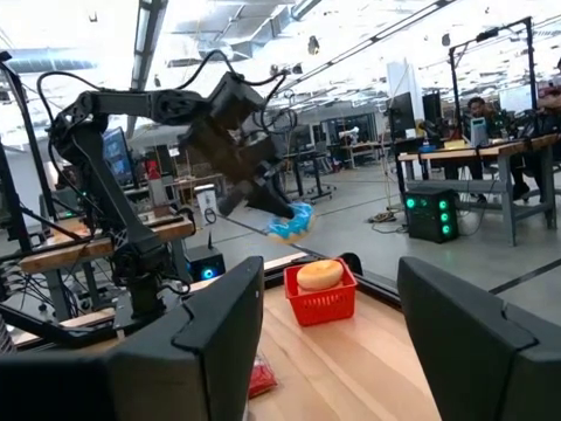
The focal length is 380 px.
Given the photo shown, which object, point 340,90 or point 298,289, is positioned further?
point 340,90

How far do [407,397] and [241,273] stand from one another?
1.238ft

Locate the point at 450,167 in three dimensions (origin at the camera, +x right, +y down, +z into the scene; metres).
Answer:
(1.591, -0.399, 3.463)

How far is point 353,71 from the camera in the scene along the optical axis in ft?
17.013

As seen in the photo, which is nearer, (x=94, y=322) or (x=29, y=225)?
(x=94, y=322)

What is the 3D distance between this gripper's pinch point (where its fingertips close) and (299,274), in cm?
54.9

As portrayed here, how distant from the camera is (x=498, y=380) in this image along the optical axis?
6.1cm

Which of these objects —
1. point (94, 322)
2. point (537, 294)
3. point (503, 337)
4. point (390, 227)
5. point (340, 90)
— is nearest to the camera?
point (503, 337)

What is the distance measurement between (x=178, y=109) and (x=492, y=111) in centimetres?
322.4

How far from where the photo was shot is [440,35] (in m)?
4.793

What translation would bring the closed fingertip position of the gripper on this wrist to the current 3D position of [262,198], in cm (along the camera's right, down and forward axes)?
(-4.4, -3.7, 49.5)

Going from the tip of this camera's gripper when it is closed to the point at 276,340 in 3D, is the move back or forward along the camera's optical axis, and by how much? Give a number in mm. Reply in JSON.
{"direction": "forward", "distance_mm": 461}

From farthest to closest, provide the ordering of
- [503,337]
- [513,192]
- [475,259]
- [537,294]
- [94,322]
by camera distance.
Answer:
[513,192] → [475,259] → [537,294] → [94,322] → [503,337]

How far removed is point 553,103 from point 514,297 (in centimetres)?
182.4

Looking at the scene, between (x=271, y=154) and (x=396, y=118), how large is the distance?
344.8cm

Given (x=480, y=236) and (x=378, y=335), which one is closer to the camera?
(x=378, y=335)

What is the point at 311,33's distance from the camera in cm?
507.9

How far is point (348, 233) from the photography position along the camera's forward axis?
163.55 inches

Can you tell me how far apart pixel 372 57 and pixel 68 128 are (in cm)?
505.3

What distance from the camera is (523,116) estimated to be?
9.845ft

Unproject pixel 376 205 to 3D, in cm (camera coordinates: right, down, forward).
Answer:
(127.0, -7.0, 493.9)

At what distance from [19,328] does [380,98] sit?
539.5 cm

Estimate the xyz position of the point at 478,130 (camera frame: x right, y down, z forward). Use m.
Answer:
(1.618, -0.654, 3.004)

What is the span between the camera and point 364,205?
5.134 metres

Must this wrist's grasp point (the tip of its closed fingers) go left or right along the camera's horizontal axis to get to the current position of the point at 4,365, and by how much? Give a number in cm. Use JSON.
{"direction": "left", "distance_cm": 4.2}

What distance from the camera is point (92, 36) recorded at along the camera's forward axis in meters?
4.270

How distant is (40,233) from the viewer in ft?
7.132
